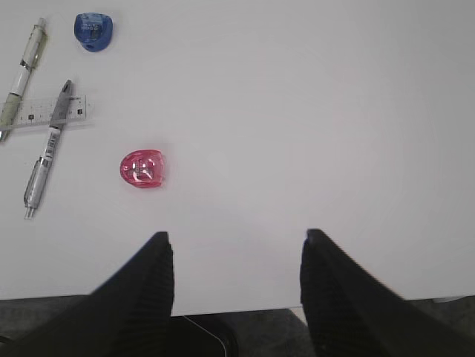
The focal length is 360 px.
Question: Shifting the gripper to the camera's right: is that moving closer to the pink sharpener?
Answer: no

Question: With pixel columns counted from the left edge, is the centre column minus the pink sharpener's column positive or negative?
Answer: positive

